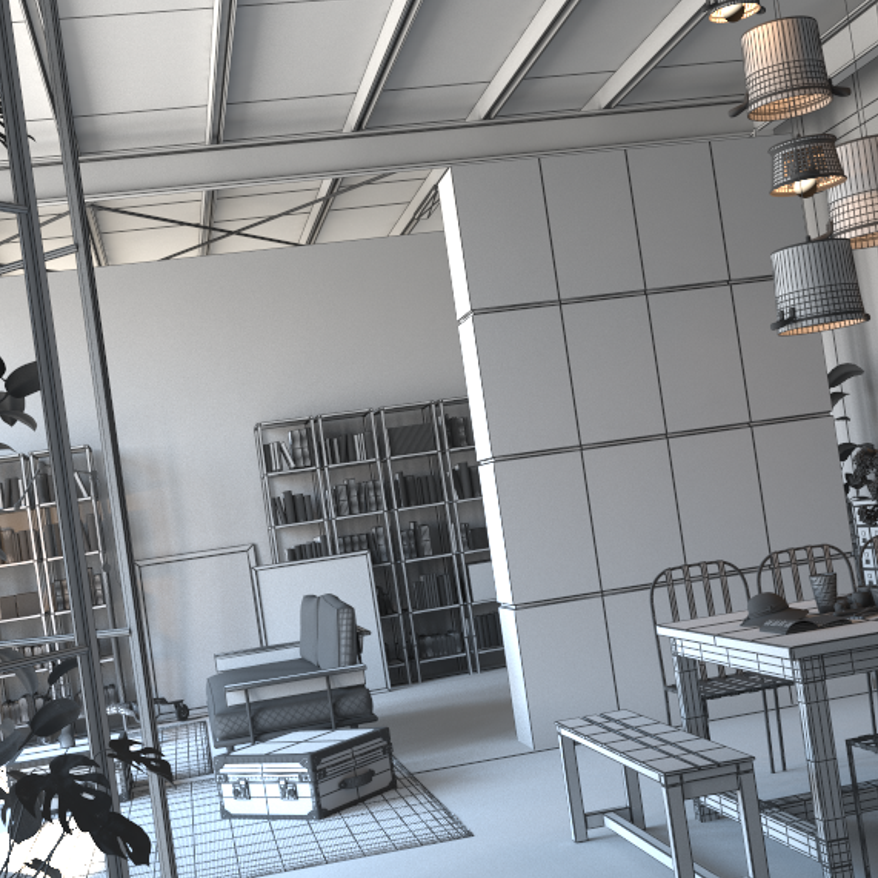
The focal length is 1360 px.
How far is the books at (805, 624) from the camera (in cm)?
474.3
